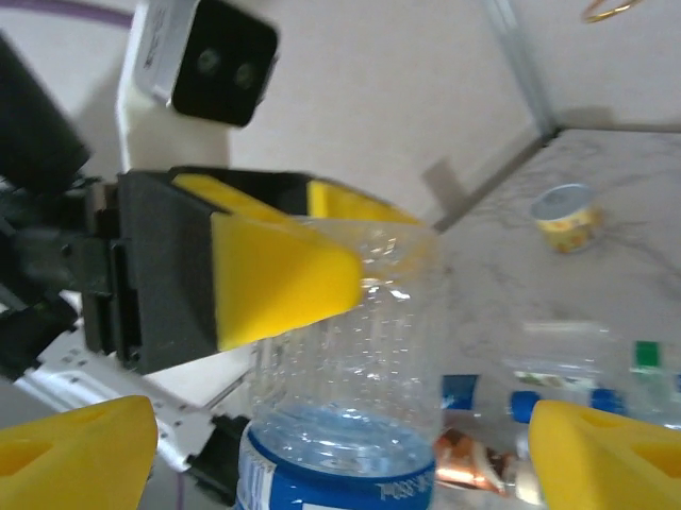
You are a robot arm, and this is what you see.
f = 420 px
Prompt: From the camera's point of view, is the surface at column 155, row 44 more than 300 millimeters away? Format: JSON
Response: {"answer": false}

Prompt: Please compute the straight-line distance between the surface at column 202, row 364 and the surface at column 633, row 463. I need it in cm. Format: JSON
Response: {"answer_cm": 80.2}

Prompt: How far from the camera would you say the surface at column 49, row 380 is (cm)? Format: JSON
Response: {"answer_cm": 42.4}

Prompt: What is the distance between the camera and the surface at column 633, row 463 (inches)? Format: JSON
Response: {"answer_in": 2.5}

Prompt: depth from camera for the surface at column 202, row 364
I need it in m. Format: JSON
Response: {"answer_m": 0.786}

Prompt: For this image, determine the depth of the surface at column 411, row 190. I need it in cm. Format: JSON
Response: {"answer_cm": 80.9}

